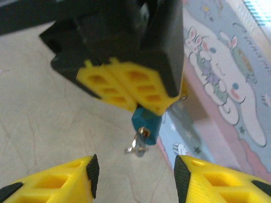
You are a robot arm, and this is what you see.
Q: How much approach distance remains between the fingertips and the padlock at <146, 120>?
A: 17 millimeters.
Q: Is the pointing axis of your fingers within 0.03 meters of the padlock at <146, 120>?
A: Yes.
